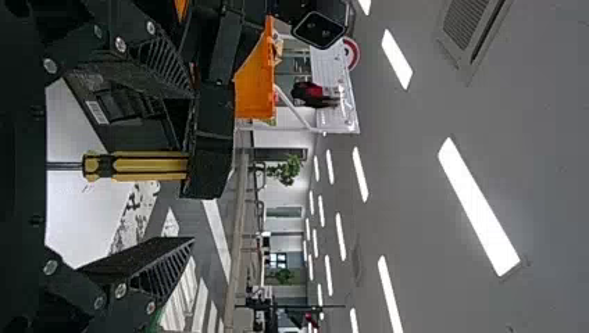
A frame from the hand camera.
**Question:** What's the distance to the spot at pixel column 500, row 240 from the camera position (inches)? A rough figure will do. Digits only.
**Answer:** 85

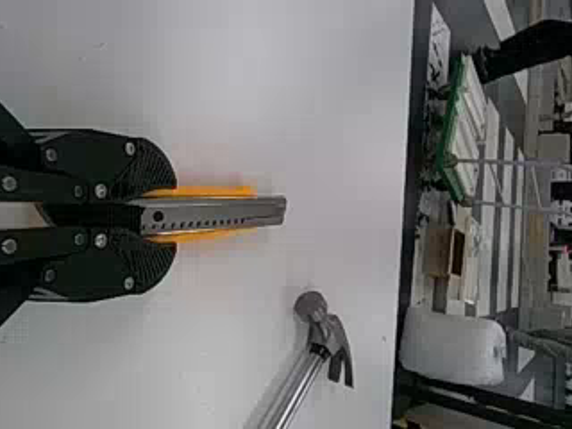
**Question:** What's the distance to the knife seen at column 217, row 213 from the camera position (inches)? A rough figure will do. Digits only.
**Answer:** 9

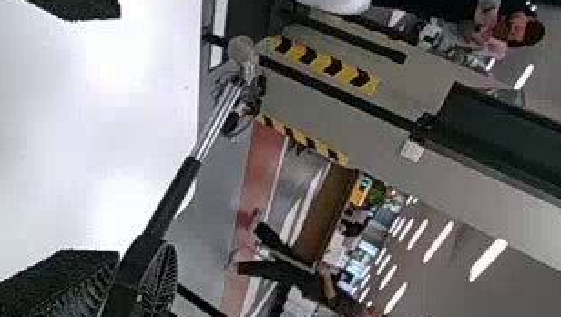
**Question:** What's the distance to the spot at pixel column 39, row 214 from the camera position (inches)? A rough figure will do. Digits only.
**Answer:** 19

